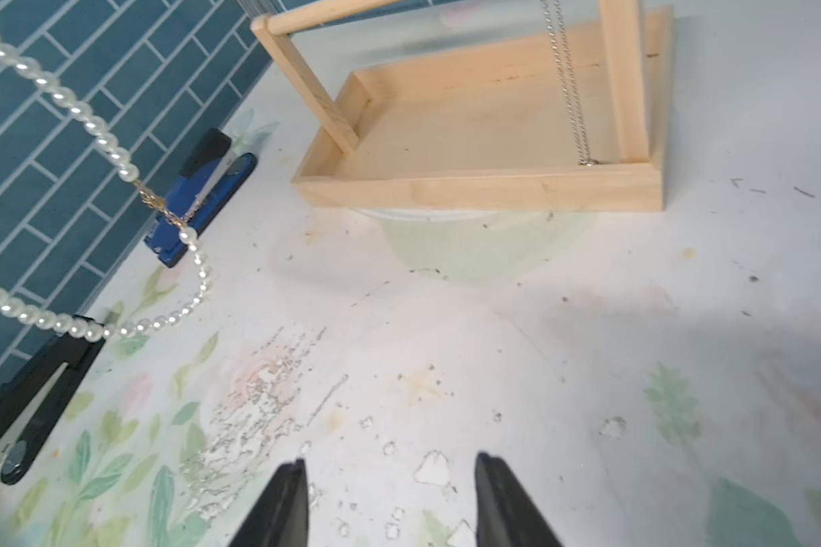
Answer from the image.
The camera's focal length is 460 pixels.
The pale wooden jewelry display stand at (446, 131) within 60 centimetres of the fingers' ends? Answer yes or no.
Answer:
Yes
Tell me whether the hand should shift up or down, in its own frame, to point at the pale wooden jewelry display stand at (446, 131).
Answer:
Down
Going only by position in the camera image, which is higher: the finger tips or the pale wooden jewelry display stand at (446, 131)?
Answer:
The pale wooden jewelry display stand at (446, 131)
